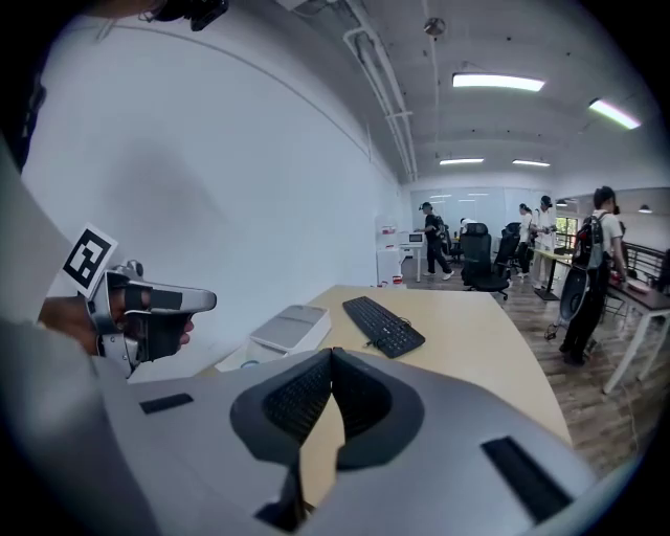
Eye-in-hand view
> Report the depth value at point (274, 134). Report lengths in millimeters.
625 mm
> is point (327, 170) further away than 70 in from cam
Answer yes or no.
no
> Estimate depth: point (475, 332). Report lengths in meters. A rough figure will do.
0.44 m
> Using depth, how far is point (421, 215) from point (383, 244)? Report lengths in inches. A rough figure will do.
132 in
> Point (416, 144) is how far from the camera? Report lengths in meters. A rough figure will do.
3.50 m
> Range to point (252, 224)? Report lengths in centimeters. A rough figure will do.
59 cm
